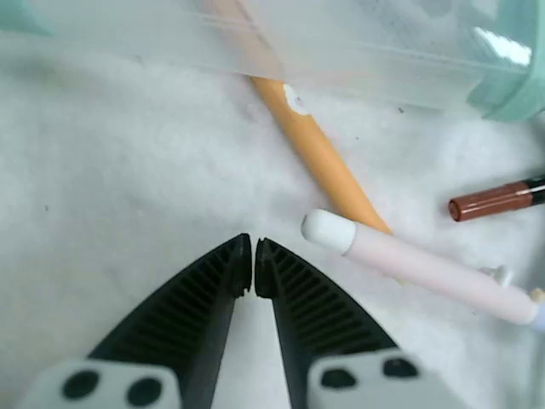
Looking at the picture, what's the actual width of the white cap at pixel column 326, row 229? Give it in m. 0.012 m
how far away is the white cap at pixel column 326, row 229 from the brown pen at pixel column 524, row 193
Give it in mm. 83 mm
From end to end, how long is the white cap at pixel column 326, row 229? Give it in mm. 20 mm
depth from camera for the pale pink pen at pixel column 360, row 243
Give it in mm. 143 mm
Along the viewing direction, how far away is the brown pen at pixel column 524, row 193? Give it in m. 0.154 m
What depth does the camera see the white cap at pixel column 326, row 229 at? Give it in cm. 14.0 cm
